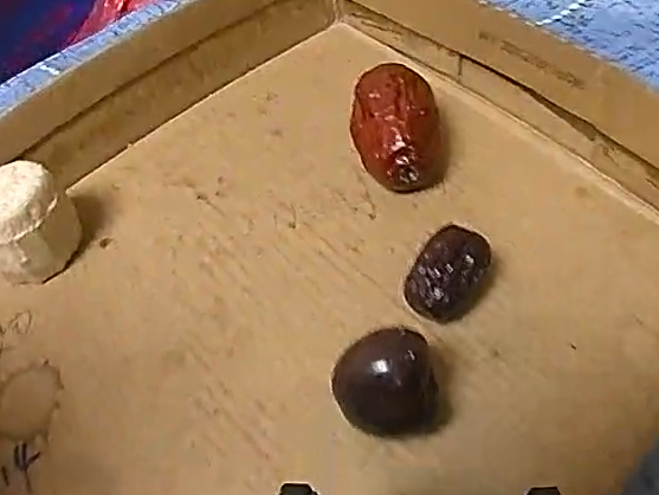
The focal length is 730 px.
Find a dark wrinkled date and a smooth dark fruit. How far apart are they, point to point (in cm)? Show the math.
Dark wrinkled date: pixel (450, 271), depth ≈ 18.5 cm
Smooth dark fruit: pixel (386, 380), depth ≈ 16.6 cm
Difference in the image plane ≈ 3.0 cm
Depth difference = 18.5 - 16.6 = 1.9 cm
Total distance = √(difference in the image plane² + depth difference²) = √(3.0² + 1.9²) = 3.6 cm
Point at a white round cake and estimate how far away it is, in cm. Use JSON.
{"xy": [24, 220], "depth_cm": 19.0}
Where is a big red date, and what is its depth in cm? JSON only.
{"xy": [395, 123], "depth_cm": 21.0}
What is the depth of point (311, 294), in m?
0.202
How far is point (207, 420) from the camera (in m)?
0.181
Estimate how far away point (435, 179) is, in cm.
22.4
